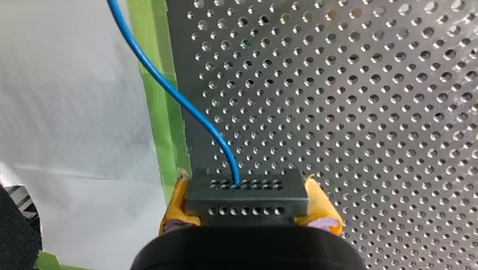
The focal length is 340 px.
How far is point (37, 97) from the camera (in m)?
0.429
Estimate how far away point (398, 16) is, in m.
0.290
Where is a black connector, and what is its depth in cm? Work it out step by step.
Location: (248, 190)
Edges: (186, 197), (307, 197)
Size in the image = 307 - 186 = 121 px
Actual size ≈ 3.9 cm
Distance = focal length * actual size / size in the image = 340 * 3.9 / 121 = 11.0 cm
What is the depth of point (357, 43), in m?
0.308
